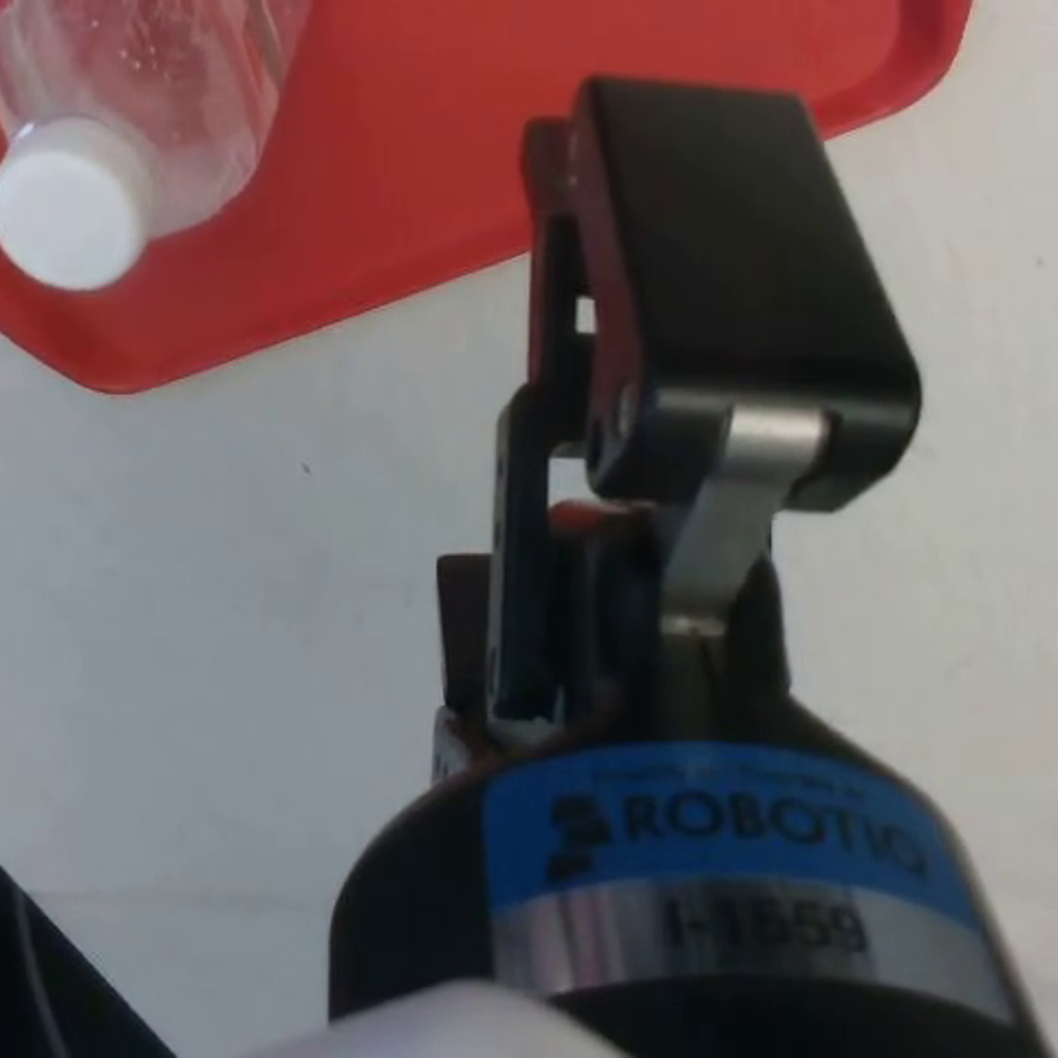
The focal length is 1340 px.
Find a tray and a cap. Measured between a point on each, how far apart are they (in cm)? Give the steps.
Tray: at (386, 157), depth ≈ 49.6 cm
Cap: at (69, 203), depth ≈ 27.1 cm
Offset in the image plane ≈ 10.1 cm
Depth offset = 49.6 − 27.1 = 22.5 cm
Distance = √(offset in the image plane² + depth offset²) = √(10.1² + 22.5²) = 24.7 cm
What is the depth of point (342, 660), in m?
0.660
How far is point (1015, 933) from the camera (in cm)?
76.1
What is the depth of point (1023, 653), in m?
0.631
